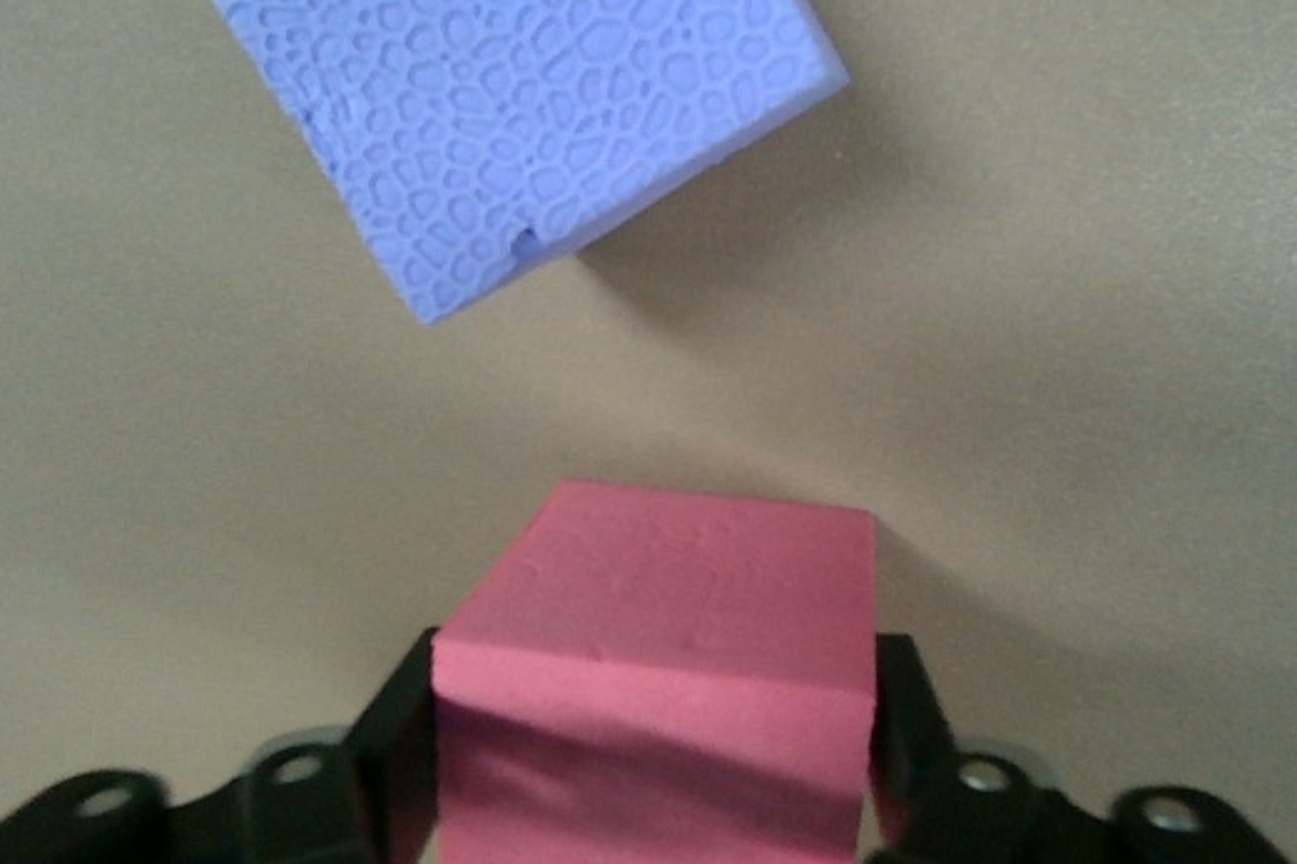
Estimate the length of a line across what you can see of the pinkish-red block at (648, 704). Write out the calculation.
Physical size: about 5.8 cm
Opposite edges: (439, 704), (872, 704)
Apparent size = 872 - 439 = 433 px
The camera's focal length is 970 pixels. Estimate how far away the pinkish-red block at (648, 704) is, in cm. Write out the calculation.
Distance = focal length * physical size / apparent size = 970 * 5.8 / 433 = 13.0 cm
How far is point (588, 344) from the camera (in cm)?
17.9
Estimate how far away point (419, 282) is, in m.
0.116
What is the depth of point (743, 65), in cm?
10.5
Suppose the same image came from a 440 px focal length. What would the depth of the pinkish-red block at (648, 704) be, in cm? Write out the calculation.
Distance = focal length * physical size / apparent size = 440 * 5.8 / 433 = 5.9 cm
